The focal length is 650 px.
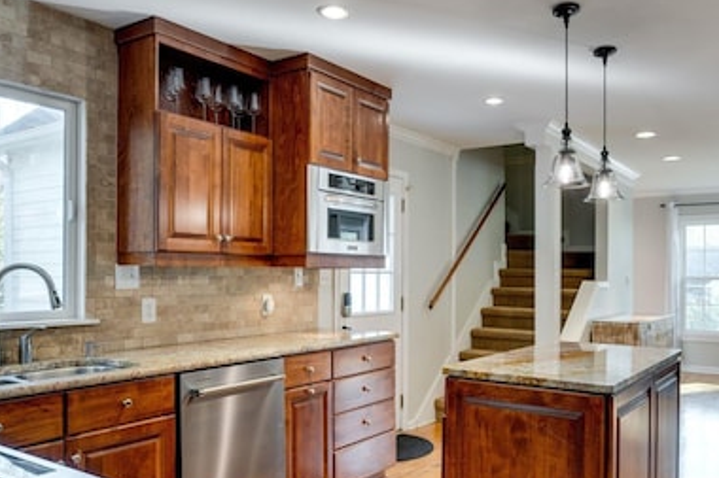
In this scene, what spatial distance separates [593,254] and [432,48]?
5001 millimetres

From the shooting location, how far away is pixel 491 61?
348cm

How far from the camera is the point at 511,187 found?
8.07 metres

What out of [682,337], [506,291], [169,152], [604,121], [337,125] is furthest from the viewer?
[682,337]

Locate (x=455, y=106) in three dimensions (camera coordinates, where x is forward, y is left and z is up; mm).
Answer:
(4448, -657, 899)

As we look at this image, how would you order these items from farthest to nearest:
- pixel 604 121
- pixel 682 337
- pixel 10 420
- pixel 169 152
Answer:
1. pixel 682 337
2. pixel 604 121
3. pixel 169 152
4. pixel 10 420

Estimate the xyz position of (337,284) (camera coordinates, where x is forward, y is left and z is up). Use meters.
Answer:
(4.46, 0.14, -0.32)

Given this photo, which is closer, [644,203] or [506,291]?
[506,291]

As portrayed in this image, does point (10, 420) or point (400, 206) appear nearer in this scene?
point (10, 420)

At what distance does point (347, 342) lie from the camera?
355 centimetres

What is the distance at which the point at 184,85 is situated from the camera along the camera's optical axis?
11.0ft

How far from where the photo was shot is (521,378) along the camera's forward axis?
230cm

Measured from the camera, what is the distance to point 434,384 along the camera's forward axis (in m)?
5.56

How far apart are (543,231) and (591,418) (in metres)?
2.88

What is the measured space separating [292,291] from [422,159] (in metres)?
1.94

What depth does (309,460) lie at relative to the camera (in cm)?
329

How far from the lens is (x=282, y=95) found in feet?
11.8

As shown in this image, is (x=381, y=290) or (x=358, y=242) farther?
(x=381, y=290)

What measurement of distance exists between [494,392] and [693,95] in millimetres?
2782

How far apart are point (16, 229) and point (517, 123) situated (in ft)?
11.2

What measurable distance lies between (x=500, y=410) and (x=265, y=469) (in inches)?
49.2

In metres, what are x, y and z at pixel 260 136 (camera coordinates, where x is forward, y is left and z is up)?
(3.58, 0.53, 0.55)

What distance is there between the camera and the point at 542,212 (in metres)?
4.90
